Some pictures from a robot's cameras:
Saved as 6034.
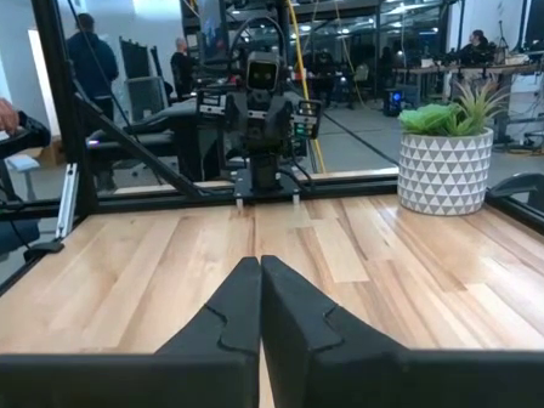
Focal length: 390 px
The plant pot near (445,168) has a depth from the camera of 24.9 inches.
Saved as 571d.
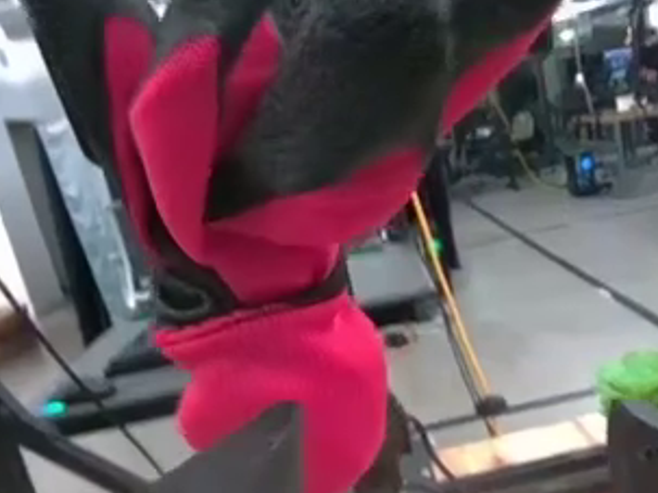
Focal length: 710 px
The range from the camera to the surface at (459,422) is 112.6 inches.
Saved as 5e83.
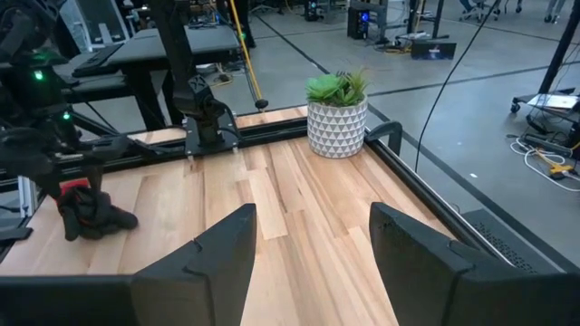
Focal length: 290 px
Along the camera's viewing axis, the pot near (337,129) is 24.6 inches out.
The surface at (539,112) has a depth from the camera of 93.3 inches.
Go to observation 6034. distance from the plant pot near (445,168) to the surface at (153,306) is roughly 18.7 inches
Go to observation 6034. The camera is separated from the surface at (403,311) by 16.5 inches.
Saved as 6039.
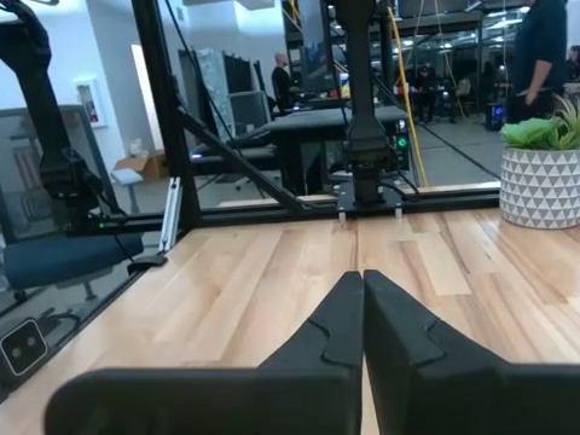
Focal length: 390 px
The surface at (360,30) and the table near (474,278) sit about 17.4 inches from each other.
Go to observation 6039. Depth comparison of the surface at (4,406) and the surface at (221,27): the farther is the surface at (221,27).
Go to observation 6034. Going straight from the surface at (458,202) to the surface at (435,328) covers 12.3 inches.
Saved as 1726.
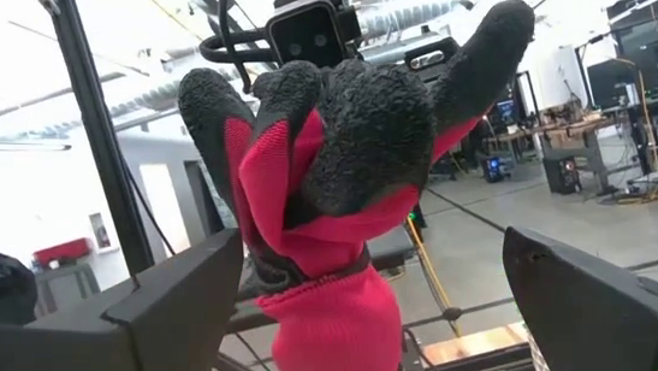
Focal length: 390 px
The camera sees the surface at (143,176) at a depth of 216.3 inches.
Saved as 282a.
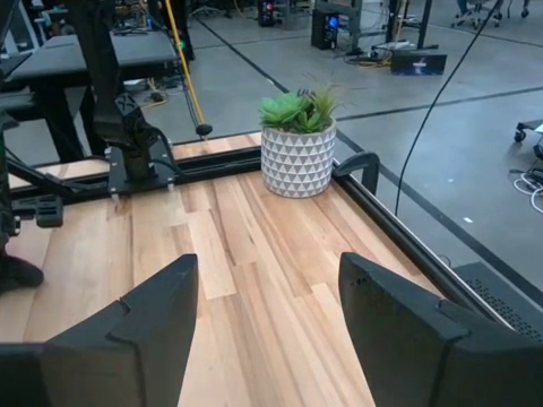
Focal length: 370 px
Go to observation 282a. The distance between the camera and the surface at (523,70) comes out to 164.4 inches.
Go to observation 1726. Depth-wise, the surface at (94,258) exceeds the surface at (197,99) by 195.1 inches.
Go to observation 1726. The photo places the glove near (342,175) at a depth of 4.4 inches.
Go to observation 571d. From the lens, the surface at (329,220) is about 5.6 inches away.
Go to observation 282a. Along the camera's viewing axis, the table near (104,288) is 19.3 inches out.
